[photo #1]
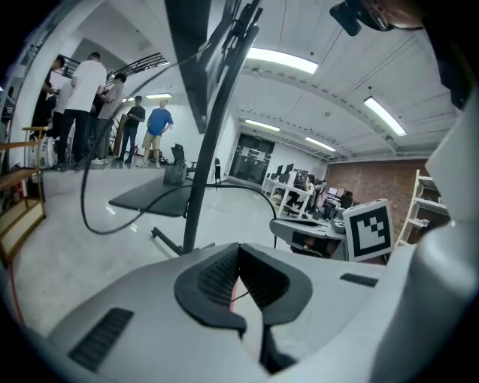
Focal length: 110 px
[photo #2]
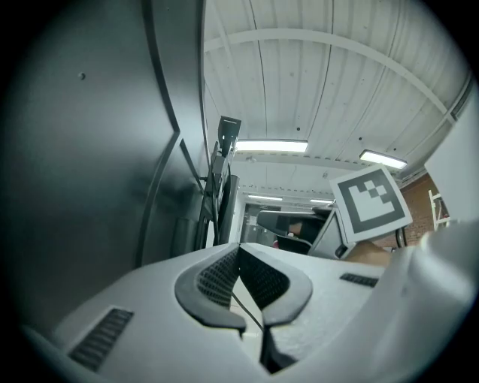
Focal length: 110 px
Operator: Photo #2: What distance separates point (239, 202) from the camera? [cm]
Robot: 465
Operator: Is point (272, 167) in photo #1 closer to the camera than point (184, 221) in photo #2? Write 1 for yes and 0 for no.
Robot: 0
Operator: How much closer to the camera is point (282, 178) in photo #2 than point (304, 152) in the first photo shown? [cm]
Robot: 136
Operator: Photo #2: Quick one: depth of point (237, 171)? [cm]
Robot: 331
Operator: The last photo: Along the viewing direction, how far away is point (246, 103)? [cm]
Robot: 134
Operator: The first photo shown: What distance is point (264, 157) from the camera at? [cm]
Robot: 488
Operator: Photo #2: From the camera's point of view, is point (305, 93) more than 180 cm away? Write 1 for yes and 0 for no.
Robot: 0
